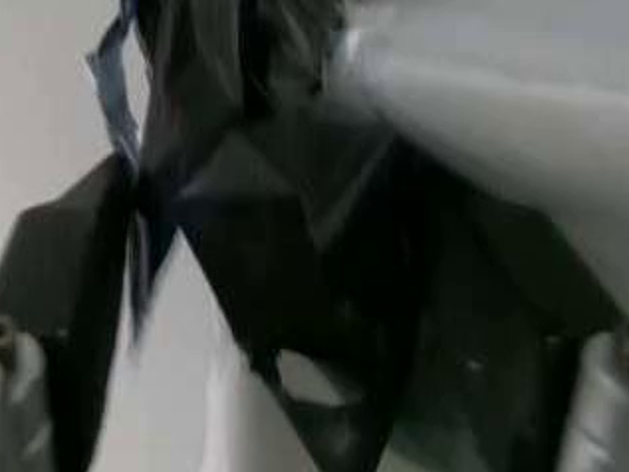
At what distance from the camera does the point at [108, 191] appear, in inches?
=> 4.5
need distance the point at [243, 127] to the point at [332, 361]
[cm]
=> 3.5
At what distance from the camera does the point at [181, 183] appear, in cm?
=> 11.9
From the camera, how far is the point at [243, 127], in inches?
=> 4.5
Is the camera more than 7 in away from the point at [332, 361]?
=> no
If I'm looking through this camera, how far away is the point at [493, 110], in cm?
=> 12.0
